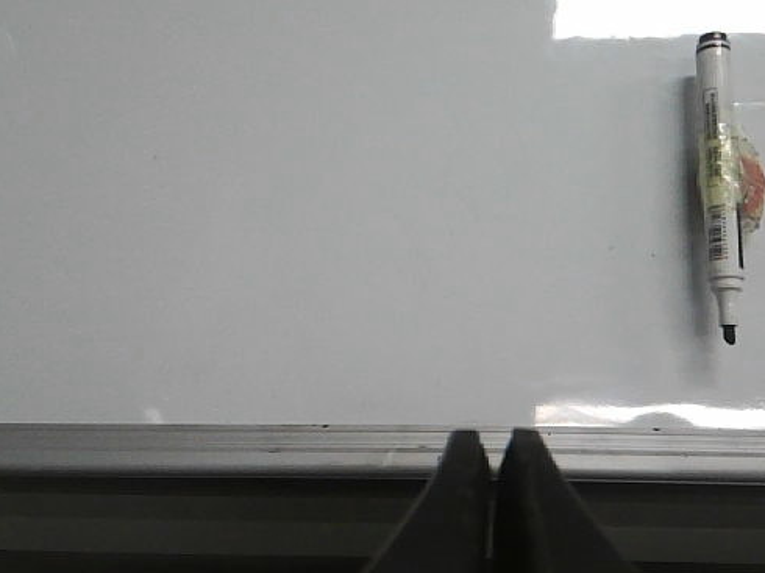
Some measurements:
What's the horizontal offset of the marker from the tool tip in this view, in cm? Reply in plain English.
Around 9.8cm to the right.
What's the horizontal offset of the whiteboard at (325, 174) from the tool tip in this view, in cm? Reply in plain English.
Around 7.2cm to the left.
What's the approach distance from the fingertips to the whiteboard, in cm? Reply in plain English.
It's 24.3cm.
